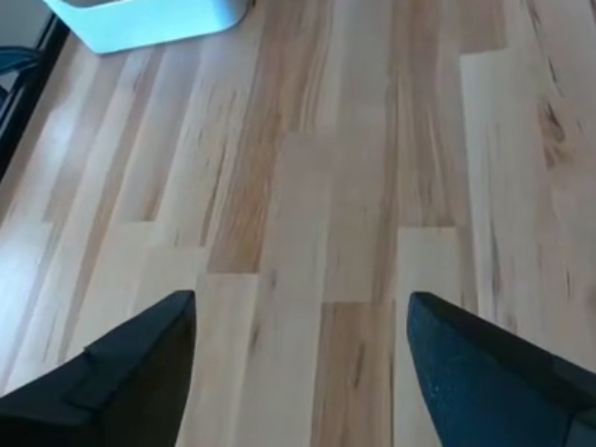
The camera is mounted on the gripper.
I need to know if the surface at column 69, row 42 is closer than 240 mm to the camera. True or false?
false
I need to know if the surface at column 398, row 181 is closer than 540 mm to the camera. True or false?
true
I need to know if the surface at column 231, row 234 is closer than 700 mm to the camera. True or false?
true
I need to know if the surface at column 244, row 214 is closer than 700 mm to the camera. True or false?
true
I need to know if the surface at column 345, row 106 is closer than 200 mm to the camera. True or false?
false
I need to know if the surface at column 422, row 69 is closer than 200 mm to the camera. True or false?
false
